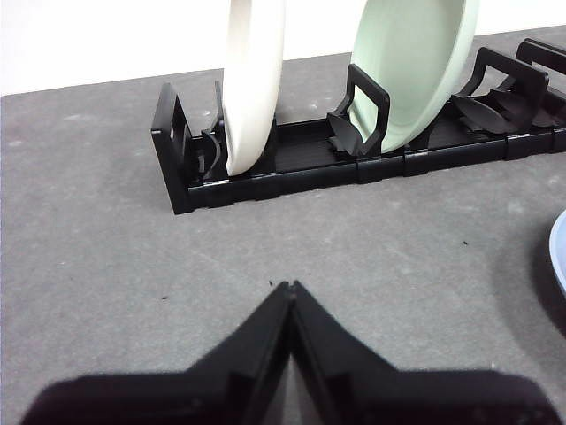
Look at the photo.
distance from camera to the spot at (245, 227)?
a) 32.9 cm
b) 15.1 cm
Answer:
a) 32.9 cm
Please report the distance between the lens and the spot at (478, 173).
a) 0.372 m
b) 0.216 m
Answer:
a) 0.372 m
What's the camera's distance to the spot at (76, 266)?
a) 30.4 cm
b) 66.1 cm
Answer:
a) 30.4 cm
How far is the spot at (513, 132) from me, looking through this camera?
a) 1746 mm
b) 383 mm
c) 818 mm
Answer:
b) 383 mm
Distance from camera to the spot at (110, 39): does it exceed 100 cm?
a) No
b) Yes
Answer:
a) No
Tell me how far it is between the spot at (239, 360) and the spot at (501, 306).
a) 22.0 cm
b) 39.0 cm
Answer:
a) 22.0 cm
